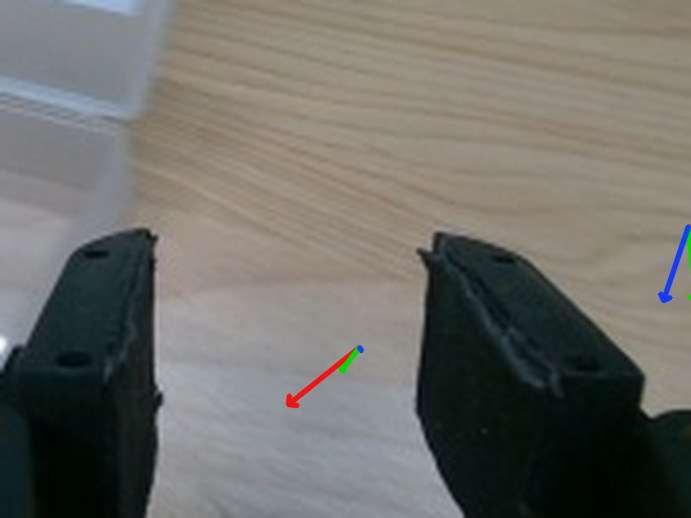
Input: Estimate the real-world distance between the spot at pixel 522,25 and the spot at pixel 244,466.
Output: about 0.130m
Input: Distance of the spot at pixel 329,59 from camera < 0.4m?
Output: yes
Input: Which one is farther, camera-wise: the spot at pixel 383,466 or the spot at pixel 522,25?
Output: the spot at pixel 522,25
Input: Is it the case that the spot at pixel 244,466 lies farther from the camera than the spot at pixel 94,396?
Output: yes
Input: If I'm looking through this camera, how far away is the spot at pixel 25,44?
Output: about 0.161m
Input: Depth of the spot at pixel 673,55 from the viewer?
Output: about 0.208m
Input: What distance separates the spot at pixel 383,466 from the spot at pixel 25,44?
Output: about 0.106m
